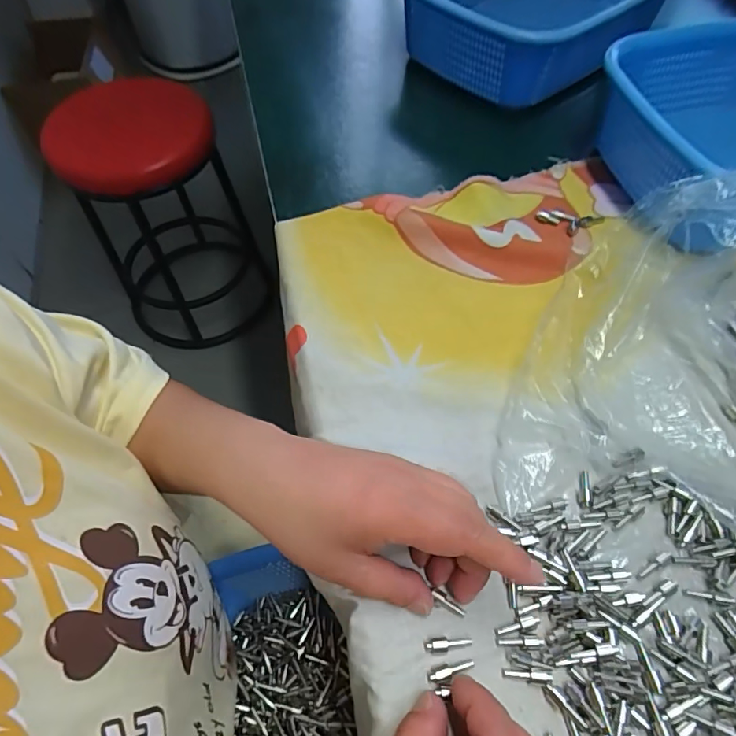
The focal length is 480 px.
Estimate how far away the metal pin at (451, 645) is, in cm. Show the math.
Opposite edges: (424, 648), (472, 641)
Real size ~ 2.4 cm
Size in the image = sqrt((472 - 424)**2 + (648 - 641)**2) = 49 px
Distance = focal length * real size / size in the image = 480 * 2.4 / 49 = 23.5 cm
